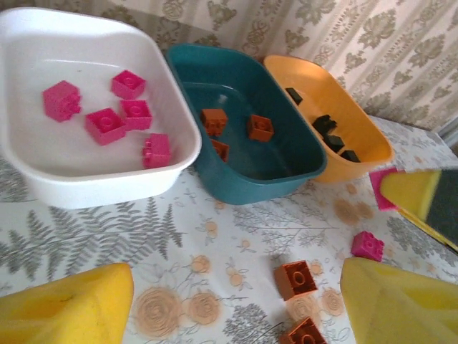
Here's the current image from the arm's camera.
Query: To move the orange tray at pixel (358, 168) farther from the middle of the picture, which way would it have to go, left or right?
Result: Right.
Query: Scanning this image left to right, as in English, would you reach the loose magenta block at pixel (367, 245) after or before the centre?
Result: After.
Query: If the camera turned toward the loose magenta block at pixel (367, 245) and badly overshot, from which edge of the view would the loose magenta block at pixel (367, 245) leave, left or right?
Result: Left.
